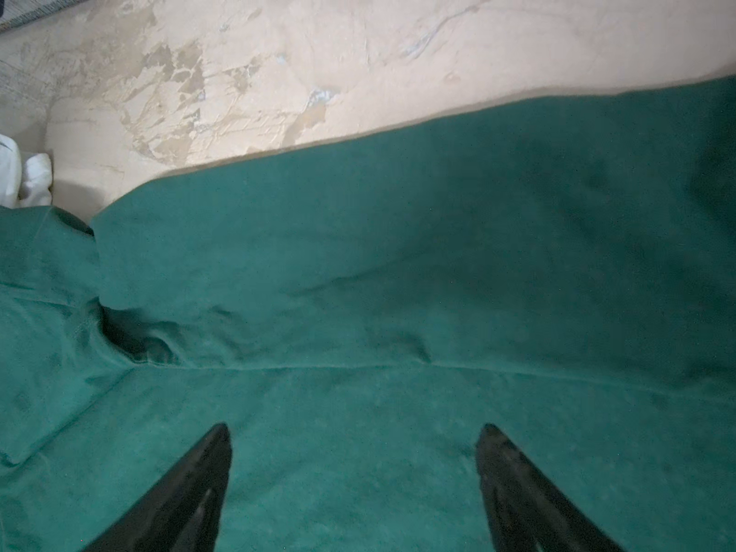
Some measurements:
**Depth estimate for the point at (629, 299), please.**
Approximately 0.143m.

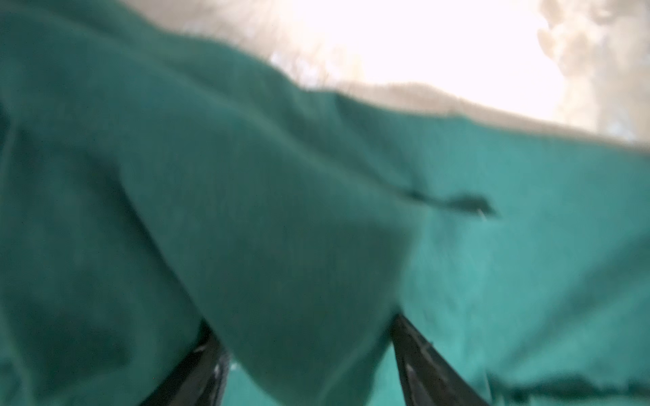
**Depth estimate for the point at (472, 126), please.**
Approximately 0.106m.

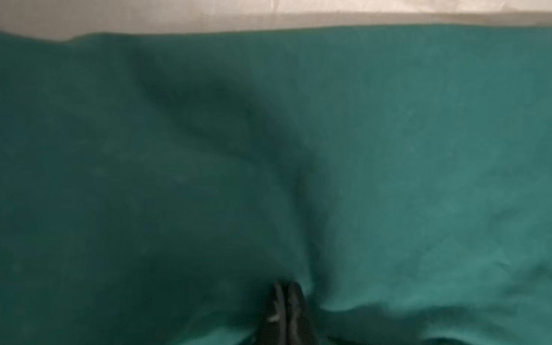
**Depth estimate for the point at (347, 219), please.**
Approximately 0.097m.

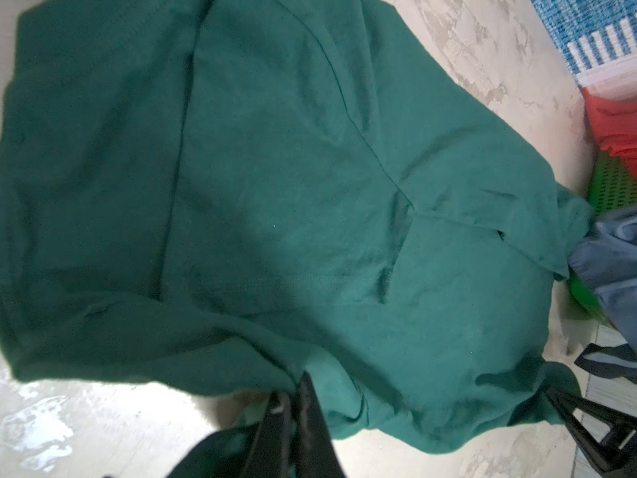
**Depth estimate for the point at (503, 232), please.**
Approximately 0.349m.

